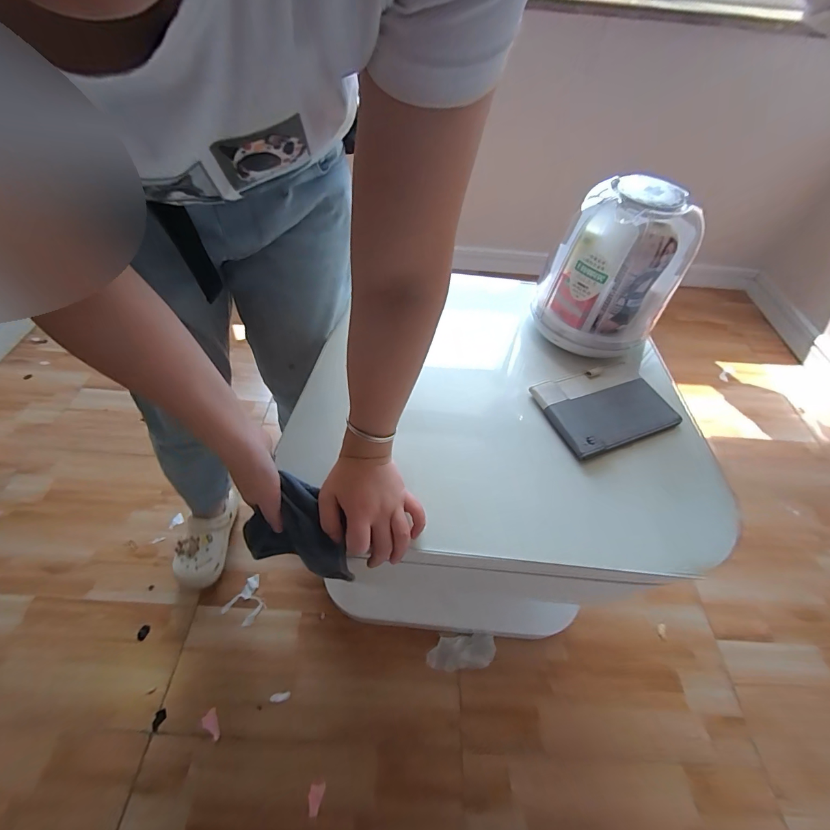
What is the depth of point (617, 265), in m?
0.487
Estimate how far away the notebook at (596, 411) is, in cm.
55.2
